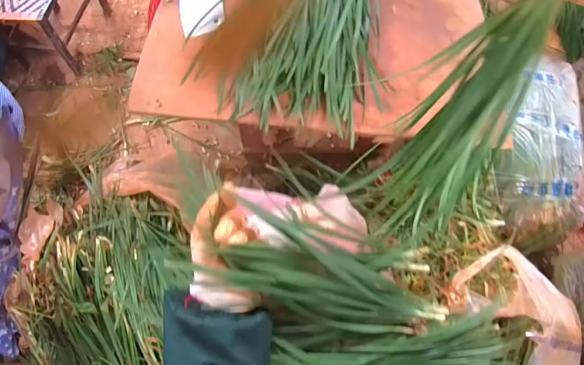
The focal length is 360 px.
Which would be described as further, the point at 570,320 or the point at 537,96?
the point at 537,96

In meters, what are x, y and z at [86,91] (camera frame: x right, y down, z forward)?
(-0.626, -0.247, 0.933)

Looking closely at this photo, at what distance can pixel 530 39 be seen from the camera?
306 mm

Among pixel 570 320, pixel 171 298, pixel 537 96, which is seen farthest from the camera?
pixel 537 96

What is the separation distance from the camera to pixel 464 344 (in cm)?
41.8

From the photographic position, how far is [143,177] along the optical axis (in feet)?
2.540

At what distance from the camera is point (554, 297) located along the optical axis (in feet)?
1.766

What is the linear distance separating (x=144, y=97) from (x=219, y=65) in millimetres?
134

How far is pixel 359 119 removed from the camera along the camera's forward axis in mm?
555

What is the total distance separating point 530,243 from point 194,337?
863mm

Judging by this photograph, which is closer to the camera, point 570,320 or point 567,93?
point 570,320

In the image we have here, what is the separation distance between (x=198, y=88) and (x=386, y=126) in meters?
0.307

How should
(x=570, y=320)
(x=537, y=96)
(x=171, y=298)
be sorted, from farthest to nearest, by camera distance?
(x=537, y=96)
(x=570, y=320)
(x=171, y=298)

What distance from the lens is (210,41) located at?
56.2 cm

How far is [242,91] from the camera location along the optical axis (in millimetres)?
544

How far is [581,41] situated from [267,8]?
4.696ft

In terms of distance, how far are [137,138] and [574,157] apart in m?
1.233

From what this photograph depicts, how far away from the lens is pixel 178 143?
920 mm

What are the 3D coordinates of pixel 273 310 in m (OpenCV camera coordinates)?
(-0.023, 0.143, 0.384)

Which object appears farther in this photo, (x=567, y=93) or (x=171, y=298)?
(x=567, y=93)

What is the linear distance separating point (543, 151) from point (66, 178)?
1.285 meters

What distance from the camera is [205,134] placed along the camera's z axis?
0.957 m

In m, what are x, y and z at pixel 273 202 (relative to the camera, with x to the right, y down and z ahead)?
(-0.023, 0.026, 0.457)
